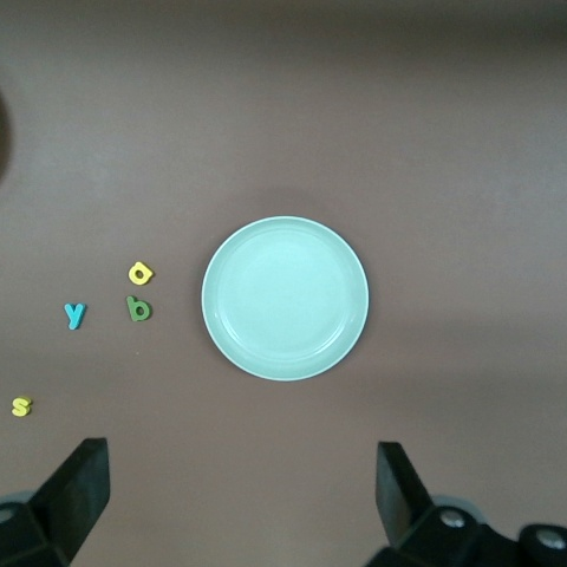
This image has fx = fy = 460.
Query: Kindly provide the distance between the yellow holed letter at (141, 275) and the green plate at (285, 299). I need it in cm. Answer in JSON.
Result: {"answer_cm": 18.3}
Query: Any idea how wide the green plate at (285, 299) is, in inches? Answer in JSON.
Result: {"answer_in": 7.9}
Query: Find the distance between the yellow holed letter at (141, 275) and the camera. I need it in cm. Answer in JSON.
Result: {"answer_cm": 57.4}
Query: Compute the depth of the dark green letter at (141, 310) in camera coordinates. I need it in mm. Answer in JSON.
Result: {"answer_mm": 579}
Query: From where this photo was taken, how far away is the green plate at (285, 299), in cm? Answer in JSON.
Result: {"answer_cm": 56.6}
